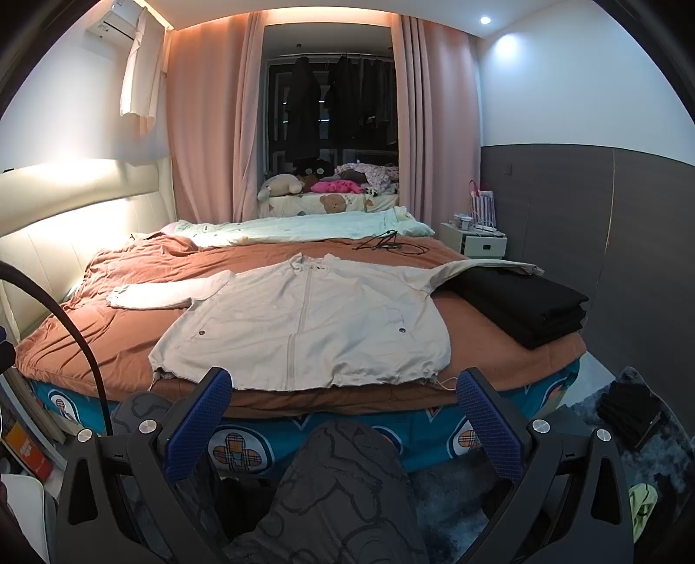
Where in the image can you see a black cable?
(387,245)

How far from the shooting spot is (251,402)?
34.8 cm

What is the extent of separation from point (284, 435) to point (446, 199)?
1.940m

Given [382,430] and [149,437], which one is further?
[382,430]

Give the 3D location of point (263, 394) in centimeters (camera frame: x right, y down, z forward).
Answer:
(-10.8, 14.0, 34.6)

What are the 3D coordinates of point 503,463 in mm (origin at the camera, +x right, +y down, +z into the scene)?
(54, 57, 65)

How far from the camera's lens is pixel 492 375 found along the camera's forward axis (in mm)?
417

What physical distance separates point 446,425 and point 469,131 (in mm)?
2069

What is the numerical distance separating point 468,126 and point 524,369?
6.442 ft

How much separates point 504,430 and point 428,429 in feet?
1.378

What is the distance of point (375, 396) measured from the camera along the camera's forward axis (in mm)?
374

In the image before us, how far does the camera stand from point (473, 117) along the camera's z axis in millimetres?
1614

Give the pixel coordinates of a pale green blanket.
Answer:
[304,228]

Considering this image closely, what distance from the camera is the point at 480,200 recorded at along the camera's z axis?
178.2 cm

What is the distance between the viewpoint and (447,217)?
191.2 centimetres

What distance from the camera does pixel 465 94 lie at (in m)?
1.538

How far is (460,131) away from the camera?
1654 mm

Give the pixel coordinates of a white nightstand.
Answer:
[482, 245]
